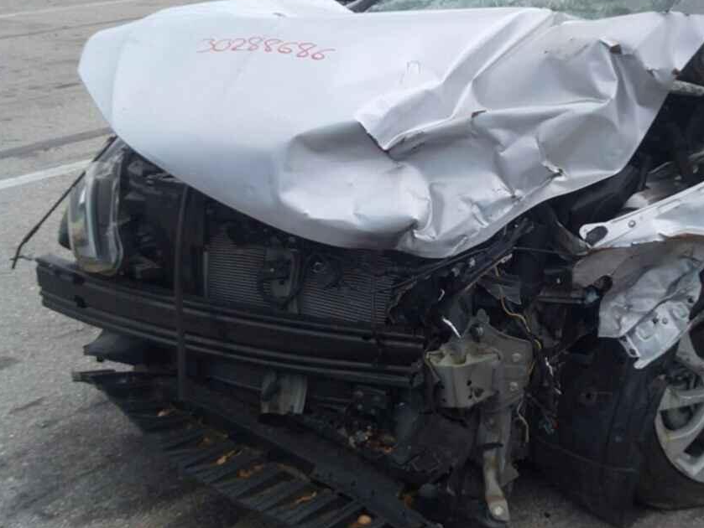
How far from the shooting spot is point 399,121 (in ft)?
9.26

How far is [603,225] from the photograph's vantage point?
2.83 meters

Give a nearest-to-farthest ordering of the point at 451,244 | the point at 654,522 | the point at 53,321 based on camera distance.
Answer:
1. the point at 451,244
2. the point at 654,522
3. the point at 53,321

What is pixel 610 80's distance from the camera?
2.96 meters

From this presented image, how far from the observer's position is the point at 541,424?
10.1 feet

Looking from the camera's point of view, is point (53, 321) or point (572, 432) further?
point (53, 321)

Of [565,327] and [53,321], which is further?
[53,321]

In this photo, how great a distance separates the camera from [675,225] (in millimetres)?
2856

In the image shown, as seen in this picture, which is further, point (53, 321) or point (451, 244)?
point (53, 321)

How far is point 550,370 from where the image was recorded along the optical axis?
2960 millimetres

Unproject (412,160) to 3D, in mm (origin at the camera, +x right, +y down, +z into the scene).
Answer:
(141, -239, 2815)

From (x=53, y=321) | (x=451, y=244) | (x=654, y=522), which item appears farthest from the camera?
(x=53, y=321)

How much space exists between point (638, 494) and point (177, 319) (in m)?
1.29

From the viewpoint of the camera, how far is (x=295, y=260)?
2.96 meters

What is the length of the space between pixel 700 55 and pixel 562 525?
4.29 ft

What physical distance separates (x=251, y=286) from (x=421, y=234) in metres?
0.55

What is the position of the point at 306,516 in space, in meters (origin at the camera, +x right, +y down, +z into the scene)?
(-0.11, 0.60, 2.94)

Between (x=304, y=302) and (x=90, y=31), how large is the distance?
9490 millimetres

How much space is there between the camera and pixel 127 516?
11.4 ft

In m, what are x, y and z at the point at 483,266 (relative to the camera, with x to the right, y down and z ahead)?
(0.30, 0.00, 2.77)

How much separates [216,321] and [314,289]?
0.26 meters

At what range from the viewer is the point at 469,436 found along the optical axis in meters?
2.86

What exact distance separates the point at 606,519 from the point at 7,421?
2017 millimetres
